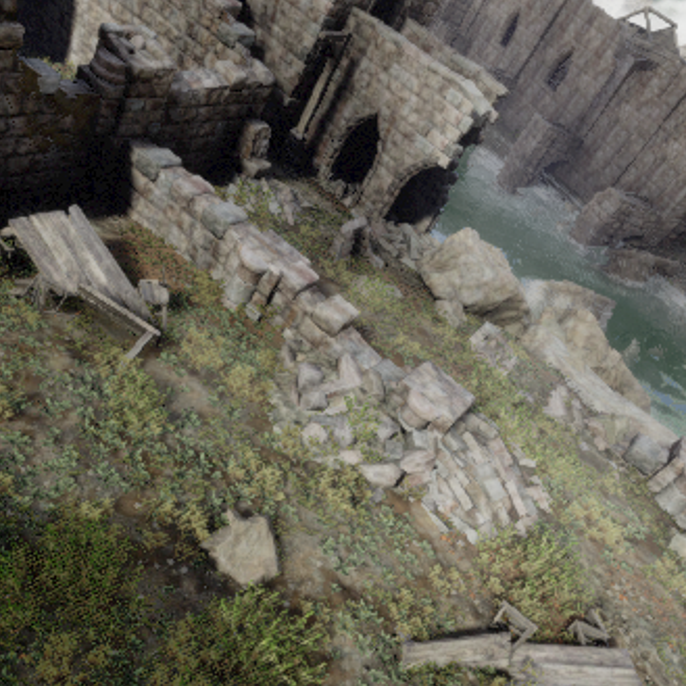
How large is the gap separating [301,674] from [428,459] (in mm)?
5000

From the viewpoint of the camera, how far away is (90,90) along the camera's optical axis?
14411mm

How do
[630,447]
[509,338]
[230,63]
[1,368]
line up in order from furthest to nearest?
[509,338] → [230,63] → [630,447] → [1,368]

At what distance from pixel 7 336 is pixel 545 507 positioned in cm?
1074

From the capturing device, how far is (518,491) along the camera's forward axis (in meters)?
13.5

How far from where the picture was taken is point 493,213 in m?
41.5

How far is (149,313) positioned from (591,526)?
963 centimetres

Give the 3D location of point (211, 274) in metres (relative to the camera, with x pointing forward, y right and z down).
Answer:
(15.31, -3.12, -1.60)

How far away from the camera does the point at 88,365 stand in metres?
11.3

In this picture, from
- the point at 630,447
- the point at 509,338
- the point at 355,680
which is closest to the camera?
the point at 355,680

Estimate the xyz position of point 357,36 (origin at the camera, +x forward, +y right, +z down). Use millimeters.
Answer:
(22788, 363, -10305)

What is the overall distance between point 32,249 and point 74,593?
7.02 meters

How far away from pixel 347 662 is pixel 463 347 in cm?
1026

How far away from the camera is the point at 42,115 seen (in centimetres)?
1346

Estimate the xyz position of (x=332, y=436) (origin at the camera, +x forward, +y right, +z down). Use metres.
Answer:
(12.24, -0.25, 1.72)

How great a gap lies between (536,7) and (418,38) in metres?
35.6

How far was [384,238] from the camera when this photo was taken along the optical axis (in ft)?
74.2

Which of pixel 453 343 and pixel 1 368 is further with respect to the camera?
pixel 453 343

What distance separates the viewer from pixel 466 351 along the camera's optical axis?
58.4 feet

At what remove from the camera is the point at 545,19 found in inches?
2098

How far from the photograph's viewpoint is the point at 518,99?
180 feet

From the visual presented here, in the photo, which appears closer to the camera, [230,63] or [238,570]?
[238,570]

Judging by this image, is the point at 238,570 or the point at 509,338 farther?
the point at 509,338
